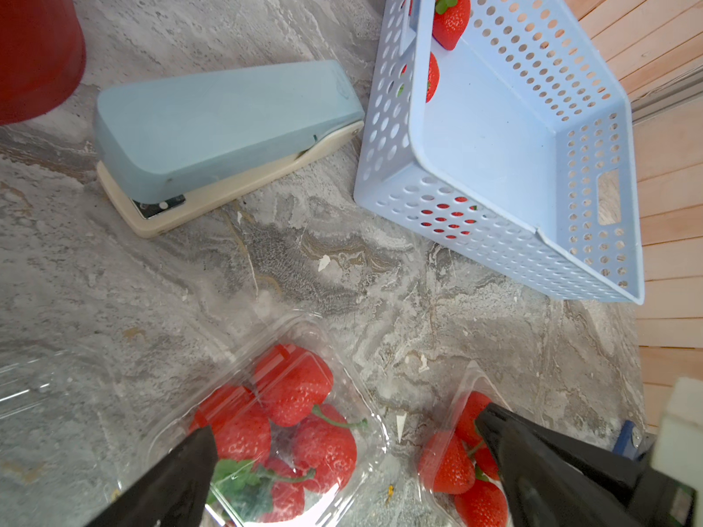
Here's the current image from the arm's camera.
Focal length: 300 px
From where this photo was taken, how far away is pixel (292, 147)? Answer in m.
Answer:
about 0.17 meters
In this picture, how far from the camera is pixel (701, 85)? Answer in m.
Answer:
about 0.52 meters
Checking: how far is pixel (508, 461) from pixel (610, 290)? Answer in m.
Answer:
about 0.28 meters
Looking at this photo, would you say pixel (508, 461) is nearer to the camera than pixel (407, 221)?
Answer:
yep
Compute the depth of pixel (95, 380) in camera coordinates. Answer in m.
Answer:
about 0.14 meters
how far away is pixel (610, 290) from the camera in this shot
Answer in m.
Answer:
about 0.28 meters
